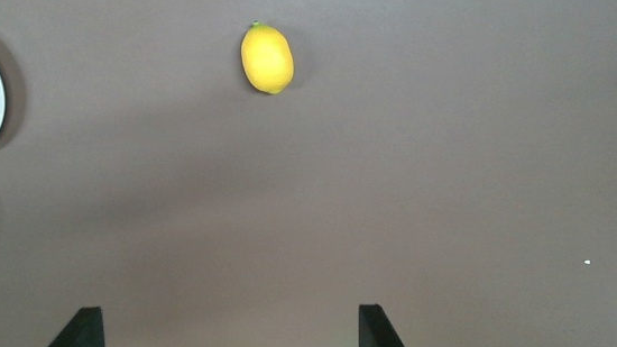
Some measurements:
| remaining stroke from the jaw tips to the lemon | 14.9 in. |
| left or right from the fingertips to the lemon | Right. |
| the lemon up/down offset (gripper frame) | 5.3 in up. |
